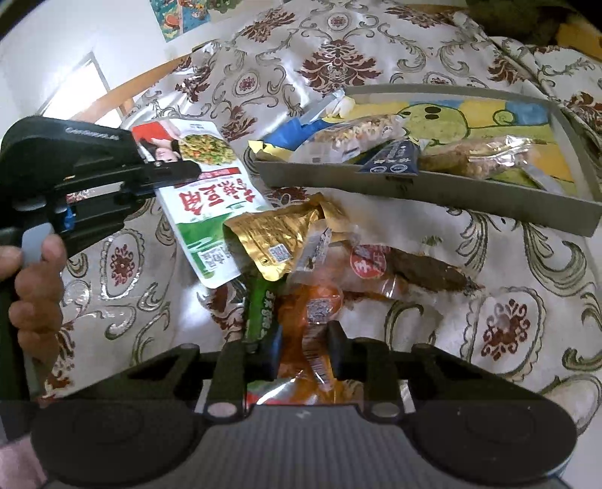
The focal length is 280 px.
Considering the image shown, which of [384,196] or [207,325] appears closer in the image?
[207,325]

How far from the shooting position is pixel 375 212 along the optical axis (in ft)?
0.72

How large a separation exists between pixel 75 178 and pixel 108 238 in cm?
15.8

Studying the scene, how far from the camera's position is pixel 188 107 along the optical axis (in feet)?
1.66

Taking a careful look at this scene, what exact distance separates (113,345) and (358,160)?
0.848ft

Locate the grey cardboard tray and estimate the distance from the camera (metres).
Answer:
[452,192], 0.183 metres

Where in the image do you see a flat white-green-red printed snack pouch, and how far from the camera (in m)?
(203,196), 0.189 m

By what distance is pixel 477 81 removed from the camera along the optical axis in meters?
0.36

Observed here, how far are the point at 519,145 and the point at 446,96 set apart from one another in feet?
0.76

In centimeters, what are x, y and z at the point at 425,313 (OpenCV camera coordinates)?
(7.3, 3.2, 15.4)

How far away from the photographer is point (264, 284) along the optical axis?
0.609ft

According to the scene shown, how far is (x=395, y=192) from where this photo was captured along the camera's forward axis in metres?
0.21

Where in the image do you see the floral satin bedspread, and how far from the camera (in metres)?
[508, 301], 0.141 metres

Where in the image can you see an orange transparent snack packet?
[312, 320]

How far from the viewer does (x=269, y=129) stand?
38.5 cm

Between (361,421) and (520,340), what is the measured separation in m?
0.14

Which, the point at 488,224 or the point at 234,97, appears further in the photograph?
the point at 234,97

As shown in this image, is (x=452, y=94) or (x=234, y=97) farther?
(x=234, y=97)

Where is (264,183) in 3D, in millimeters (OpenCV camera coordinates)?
(-45, -88, 304)

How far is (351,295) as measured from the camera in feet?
0.61

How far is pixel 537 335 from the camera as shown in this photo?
123 mm
